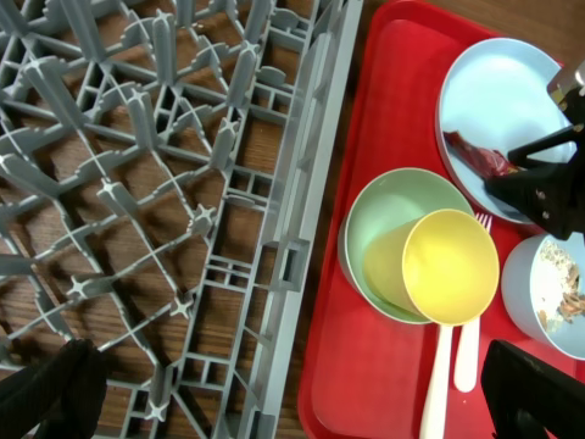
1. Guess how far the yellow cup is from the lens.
0.322 m.
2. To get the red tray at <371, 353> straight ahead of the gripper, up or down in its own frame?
Down.
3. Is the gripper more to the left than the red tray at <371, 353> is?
Yes.
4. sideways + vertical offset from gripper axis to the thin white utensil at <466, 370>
Right 0.151 m and down 0.198 m.
